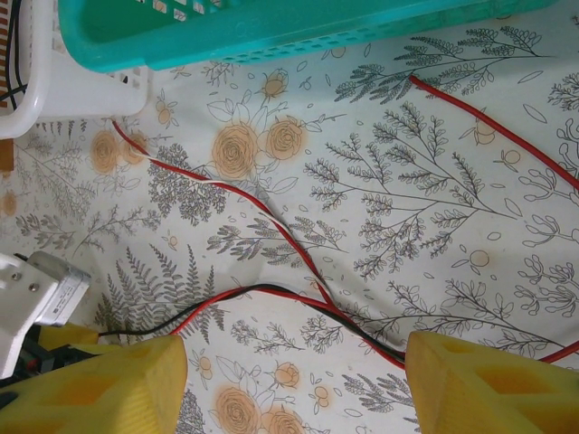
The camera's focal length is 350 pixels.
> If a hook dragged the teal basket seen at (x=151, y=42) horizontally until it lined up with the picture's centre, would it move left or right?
Right.
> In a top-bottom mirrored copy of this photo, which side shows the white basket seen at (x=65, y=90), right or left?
Left.
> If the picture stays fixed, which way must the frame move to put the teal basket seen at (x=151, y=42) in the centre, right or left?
Left.
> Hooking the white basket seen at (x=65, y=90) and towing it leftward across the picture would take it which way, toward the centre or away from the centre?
Away from the centre.
